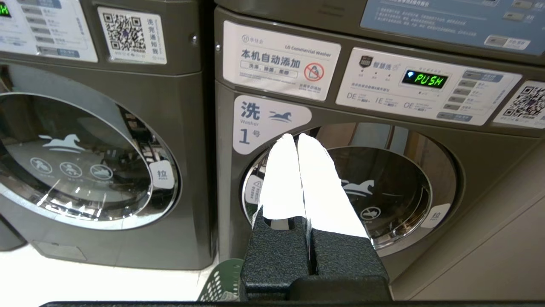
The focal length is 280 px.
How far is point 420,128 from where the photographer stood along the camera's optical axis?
523 millimetres

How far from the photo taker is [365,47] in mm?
425

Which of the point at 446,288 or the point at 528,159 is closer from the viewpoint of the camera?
the point at 528,159

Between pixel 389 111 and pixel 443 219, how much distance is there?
1.418ft

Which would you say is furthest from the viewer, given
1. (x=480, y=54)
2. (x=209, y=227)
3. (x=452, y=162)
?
(x=209, y=227)

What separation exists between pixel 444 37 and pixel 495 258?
0.80 m

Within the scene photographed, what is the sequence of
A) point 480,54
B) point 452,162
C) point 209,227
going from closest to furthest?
point 480,54, point 452,162, point 209,227

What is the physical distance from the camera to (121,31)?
46.3 centimetres

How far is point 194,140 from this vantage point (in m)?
0.65

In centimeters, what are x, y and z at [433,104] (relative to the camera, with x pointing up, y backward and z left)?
(8.3, -48.2, -28.1)

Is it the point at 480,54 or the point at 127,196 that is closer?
the point at 480,54

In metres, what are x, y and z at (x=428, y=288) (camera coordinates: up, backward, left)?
(-0.507, -1.022, -0.583)

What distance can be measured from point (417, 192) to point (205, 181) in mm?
557

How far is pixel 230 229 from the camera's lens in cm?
85.3

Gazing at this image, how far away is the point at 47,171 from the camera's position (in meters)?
0.71

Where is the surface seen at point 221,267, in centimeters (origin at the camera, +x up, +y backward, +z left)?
(-35.1, -84.5, 15.5)

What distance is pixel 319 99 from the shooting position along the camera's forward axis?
49.8cm

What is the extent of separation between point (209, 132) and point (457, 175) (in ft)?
1.92

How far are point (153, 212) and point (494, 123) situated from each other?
0.85 metres

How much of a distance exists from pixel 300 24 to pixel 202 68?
0.22 m

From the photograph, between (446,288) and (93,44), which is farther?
(446,288)

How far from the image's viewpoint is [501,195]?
70.4 centimetres

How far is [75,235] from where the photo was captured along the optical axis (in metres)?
0.91
